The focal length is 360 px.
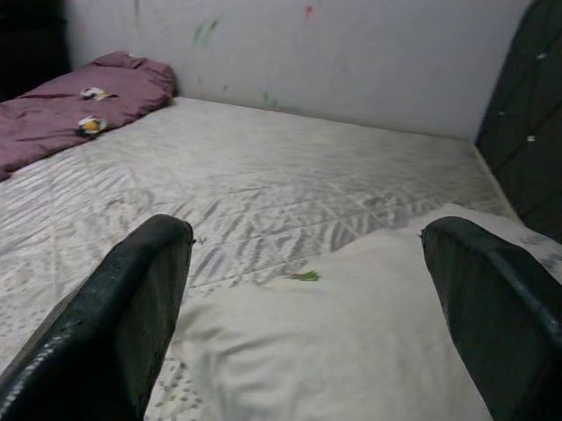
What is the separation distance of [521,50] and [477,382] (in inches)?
51.88

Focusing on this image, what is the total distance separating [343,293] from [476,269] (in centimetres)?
34.6

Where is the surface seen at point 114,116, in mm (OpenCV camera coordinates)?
(-573, -315, 1246)

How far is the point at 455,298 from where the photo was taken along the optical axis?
0.089 m

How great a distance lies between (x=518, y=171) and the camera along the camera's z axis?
0.935 metres

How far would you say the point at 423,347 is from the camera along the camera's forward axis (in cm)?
35.1

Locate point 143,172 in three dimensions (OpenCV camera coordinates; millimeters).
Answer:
(-367, -93, 966)

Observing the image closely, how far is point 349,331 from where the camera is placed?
0.366m

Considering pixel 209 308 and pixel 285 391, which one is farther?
pixel 209 308

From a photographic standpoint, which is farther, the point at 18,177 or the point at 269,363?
the point at 18,177

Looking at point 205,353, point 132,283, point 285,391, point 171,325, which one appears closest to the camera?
point 132,283

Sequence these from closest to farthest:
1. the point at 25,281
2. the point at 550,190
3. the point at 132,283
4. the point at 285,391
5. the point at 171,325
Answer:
the point at 132,283
the point at 171,325
the point at 285,391
the point at 25,281
the point at 550,190

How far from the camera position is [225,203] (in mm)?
856

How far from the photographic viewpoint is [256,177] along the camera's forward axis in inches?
38.53

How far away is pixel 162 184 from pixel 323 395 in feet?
2.360

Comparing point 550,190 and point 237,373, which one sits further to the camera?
point 550,190

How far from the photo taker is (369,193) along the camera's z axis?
950mm

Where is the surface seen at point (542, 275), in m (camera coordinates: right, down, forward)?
(0.050, 0.013, 0.069)

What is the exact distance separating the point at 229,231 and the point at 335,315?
1.377 feet

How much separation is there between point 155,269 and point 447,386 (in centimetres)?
34.1

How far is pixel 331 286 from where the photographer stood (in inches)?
16.90

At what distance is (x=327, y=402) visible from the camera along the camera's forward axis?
0.316 metres

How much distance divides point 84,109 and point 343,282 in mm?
1216
